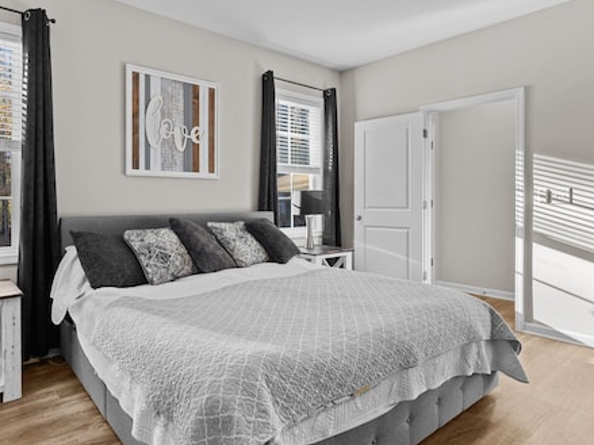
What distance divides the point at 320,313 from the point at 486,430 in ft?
3.58

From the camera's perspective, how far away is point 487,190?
17.3 ft

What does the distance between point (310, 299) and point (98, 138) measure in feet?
6.99

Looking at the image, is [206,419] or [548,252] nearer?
[206,419]

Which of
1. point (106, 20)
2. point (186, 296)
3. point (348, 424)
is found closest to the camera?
point (348, 424)

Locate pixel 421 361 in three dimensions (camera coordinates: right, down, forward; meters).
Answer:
(0.54, 0.61, 1.94)

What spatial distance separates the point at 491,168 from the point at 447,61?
1508mm

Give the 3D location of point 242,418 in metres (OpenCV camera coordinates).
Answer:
(-0.17, 0.59, 1.26)

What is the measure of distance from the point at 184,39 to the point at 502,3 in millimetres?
2800

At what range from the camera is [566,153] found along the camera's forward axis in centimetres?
372

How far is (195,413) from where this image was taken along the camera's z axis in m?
1.25

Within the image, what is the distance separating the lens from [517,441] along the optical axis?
221 centimetres

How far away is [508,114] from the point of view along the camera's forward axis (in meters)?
5.09

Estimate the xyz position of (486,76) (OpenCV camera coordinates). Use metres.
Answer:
(1.82, -1.44, 4.16)

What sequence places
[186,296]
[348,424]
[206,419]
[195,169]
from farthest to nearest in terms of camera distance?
[195,169]
[186,296]
[348,424]
[206,419]

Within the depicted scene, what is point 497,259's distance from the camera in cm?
526

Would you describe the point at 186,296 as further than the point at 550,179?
No

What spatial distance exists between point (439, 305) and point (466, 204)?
141 inches

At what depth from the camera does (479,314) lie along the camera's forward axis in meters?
2.39

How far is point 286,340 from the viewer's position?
163cm

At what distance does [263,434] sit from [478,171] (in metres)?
4.82

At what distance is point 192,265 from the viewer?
289 cm

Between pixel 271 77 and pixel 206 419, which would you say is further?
pixel 271 77
